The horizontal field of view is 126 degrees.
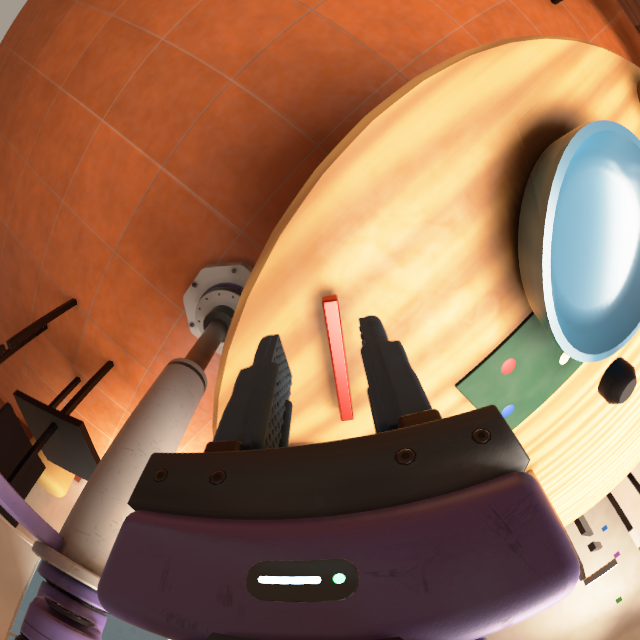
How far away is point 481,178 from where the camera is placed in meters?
0.22

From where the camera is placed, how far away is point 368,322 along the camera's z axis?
0.448 ft

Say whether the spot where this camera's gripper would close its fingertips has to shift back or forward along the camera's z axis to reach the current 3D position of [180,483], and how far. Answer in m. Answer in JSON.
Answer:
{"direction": "back", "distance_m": 0.095}

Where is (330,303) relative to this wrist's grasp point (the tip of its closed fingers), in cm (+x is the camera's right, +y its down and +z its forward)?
(0.7, -2.9, 9.2)

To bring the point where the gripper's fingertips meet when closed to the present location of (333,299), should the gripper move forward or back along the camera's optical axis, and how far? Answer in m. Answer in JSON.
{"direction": "forward", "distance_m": 0.092}

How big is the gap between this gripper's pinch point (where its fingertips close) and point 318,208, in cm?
13.4

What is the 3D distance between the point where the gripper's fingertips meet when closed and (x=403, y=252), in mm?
141

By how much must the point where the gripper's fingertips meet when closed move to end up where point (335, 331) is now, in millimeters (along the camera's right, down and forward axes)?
(12, -5, 103)

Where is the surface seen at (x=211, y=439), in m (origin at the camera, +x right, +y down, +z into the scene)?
(-0.574, 0.632, 1.378)

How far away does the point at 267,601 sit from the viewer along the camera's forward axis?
0.101ft

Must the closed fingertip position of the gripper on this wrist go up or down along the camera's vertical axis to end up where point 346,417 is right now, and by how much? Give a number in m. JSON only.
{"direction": "down", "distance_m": 0.089}

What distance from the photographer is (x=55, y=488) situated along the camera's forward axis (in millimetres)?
1177

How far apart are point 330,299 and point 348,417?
0.13m

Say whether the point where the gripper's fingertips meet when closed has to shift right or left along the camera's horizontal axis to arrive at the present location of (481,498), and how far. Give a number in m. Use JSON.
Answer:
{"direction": "right", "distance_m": 0.027}

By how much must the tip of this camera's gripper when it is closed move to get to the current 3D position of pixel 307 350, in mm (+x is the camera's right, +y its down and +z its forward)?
(-14, 15, 135)

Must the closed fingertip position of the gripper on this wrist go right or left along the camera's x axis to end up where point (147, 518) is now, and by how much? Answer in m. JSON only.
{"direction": "left", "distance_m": 0.042}

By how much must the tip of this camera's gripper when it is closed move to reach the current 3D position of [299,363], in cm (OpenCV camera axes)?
(-2.3, 2.9, 14.1)

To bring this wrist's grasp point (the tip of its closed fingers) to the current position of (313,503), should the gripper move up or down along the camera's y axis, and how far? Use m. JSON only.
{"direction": "down", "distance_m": 0.021}
